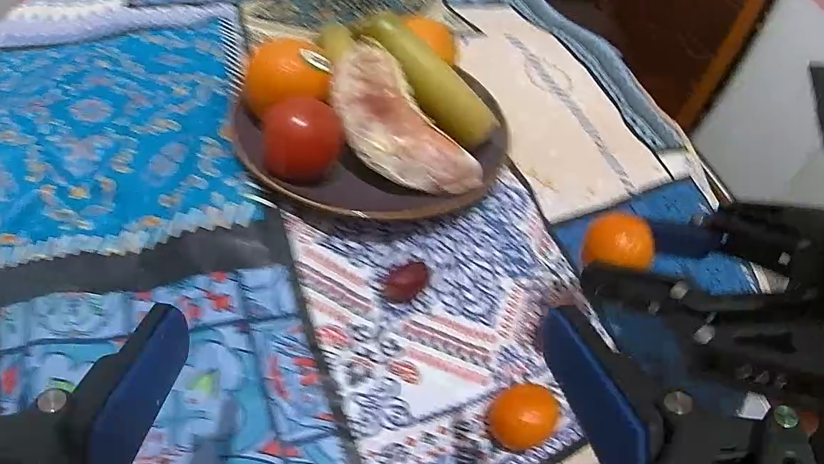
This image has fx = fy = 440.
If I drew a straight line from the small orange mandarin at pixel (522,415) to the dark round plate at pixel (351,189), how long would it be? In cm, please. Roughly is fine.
Approximately 16 cm
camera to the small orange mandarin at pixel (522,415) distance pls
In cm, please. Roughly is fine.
Approximately 17 cm
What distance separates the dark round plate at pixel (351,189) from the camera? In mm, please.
Approximately 267 mm
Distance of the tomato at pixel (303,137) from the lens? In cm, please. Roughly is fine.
Approximately 24 cm
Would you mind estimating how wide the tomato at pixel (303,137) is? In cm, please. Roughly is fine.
Approximately 5 cm
